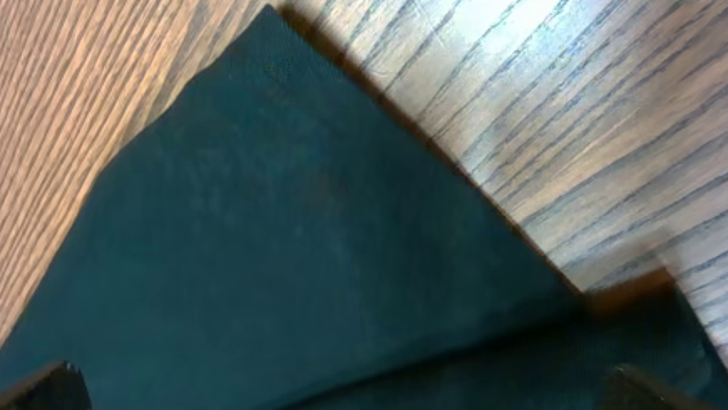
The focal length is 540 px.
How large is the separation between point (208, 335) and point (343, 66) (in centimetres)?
12.7

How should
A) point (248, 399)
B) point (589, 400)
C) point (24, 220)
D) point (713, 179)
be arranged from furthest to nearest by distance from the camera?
1. point (24, 220)
2. point (248, 399)
3. point (589, 400)
4. point (713, 179)

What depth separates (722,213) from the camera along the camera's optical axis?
143 millimetres

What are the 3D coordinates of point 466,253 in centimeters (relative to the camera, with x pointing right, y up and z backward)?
(3.2, -1.5, -17.2)

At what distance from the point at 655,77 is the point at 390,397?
0.434 ft

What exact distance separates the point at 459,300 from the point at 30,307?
21.6 cm

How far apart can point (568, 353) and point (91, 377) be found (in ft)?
0.731

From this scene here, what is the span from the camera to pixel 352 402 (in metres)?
0.204

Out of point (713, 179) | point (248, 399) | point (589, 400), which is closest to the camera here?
point (713, 179)

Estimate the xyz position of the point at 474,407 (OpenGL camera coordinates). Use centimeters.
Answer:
(3.6, -6.6, -17.9)

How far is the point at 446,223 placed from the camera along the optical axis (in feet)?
0.559

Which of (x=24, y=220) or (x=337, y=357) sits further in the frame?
(x=24, y=220)

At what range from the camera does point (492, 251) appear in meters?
0.168

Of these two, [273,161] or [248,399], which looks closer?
[273,161]

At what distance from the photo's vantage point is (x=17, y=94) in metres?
0.227

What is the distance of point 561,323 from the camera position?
16.7 cm

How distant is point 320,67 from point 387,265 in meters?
0.068

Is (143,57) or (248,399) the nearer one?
(143,57)

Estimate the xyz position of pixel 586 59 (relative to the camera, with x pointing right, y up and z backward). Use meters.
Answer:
(0.057, 0.038, -0.142)

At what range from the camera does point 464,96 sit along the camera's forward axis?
0.513 ft

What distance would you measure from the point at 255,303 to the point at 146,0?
0.118 m

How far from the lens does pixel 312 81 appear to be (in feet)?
0.535

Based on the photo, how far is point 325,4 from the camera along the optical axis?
0.163 m
